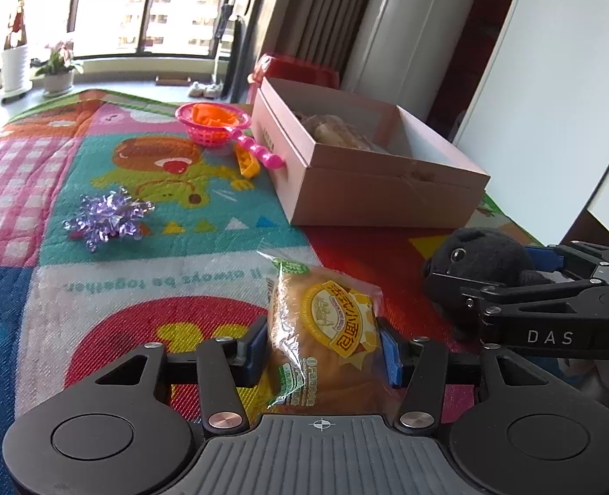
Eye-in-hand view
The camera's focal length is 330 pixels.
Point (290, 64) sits 0.787 m from the camera.
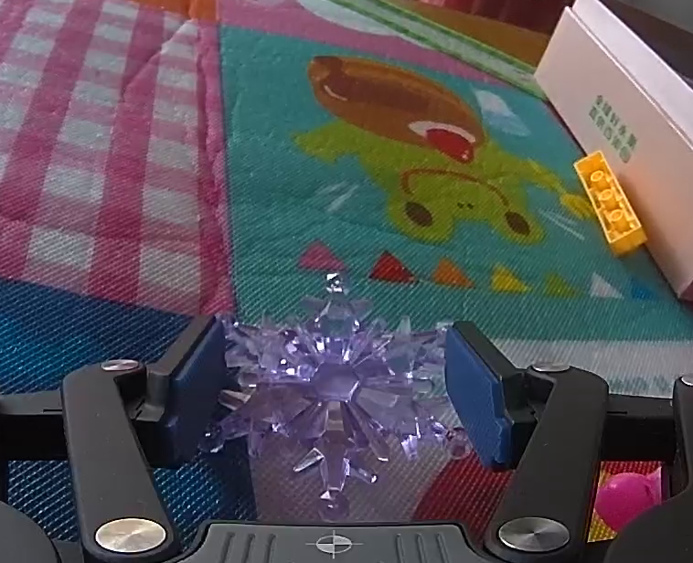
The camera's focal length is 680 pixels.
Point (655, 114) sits 0.289 m from the camera.
